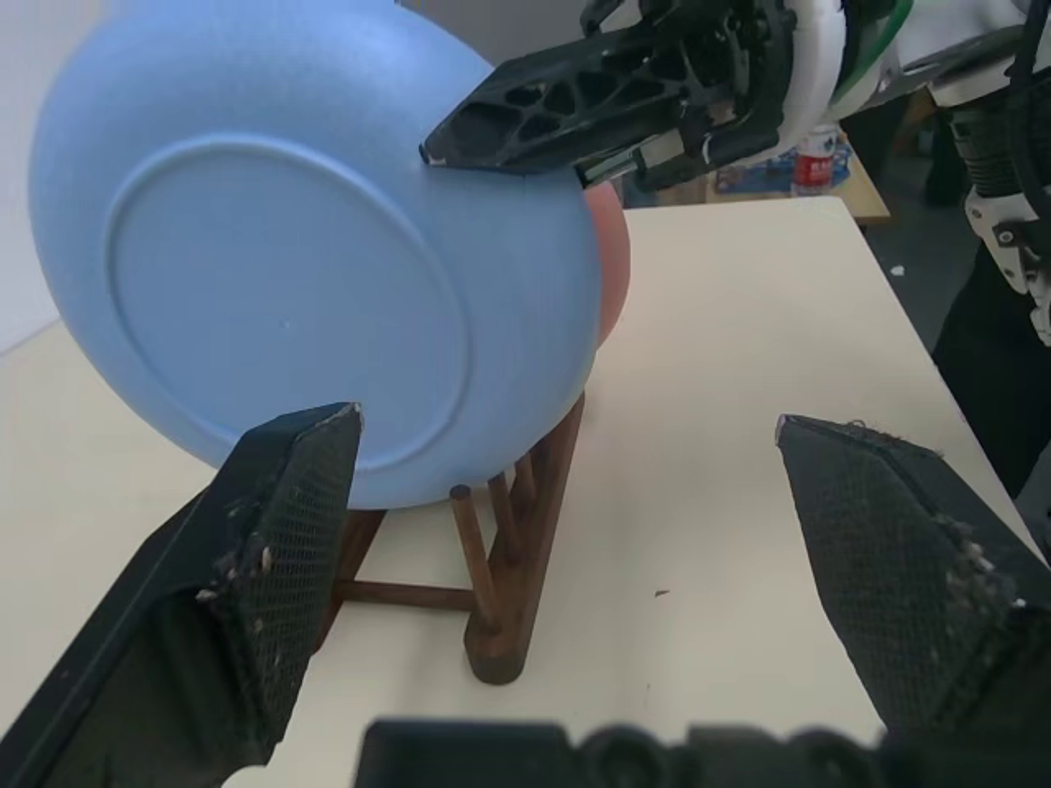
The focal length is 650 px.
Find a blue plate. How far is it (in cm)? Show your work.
Pixel: (257, 255)
Edges: (40, 253), (596, 253)
Apparent size = 596 - 40 = 556 px
Physical size ≈ 15.6 cm
Distance from the camera = focal length * physical size / apparent size = 650 * 15.6 / 556 = 18.2 cm
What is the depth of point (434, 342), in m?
0.180
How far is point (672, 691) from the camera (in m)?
0.251
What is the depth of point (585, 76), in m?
0.153
